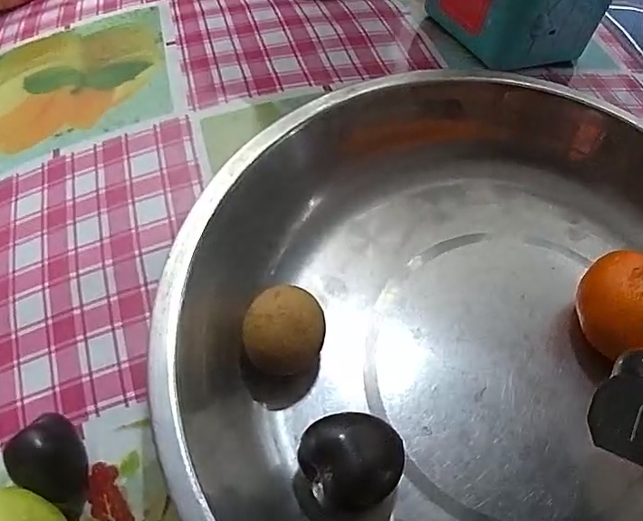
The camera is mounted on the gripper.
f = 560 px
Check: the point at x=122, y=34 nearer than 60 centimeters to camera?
yes
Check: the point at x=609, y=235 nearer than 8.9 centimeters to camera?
no
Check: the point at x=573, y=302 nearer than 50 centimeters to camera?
yes
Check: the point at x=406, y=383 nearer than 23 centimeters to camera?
yes
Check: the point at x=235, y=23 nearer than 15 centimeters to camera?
no
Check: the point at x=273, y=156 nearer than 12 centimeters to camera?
no
